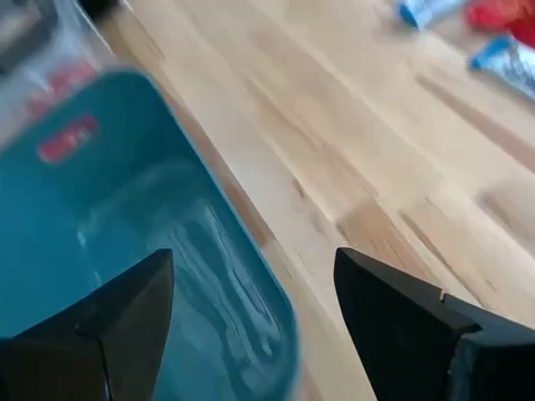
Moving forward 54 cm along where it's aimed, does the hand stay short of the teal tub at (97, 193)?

No.

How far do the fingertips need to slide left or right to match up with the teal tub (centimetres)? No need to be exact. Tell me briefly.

14 cm left to line up with the teal tub.

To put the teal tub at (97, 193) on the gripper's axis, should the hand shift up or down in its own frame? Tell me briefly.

Go down.

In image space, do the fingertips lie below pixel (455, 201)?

Yes.

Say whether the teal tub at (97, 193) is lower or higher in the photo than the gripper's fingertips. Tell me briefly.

In the photo, the teal tub at (97, 193) appears higher than the gripper's fingertips.

